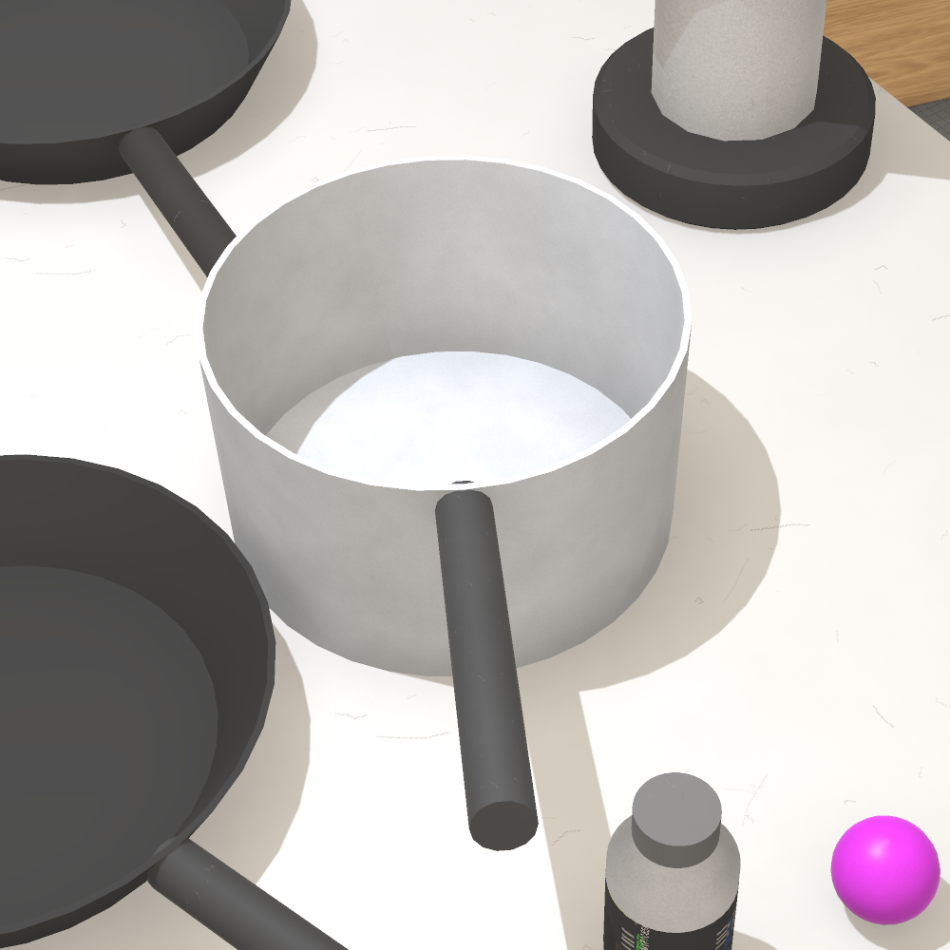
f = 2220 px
Q: Guess how far the spot at pixel (309, 484) is from the lens. Roughly is fine.
A: approx. 847 mm
Q: The pot at pixel (447, 385) or the bottle at pixel (672, 870): which one is farther away from the camera?
A: the pot
Q: Give me the range from the camera to the ball at pixel (885, 870). Roughly is fine.
A: approx. 802 mm
Q: How far away does the spot at pixel (402, 395) sit from the point where this was shot? Roughly is fine.
A: approx. 1023 mm
Q: How far does the spot at pixel (318, 554) lie from the point of view of this shot? Roughly is fine.
A: approx. 877 mm
Q: Which is farther away in this picture, the spot at pixel (134, 872) or the spot at pixel (366, 262)?
A: the spot at pixel (366, 262)
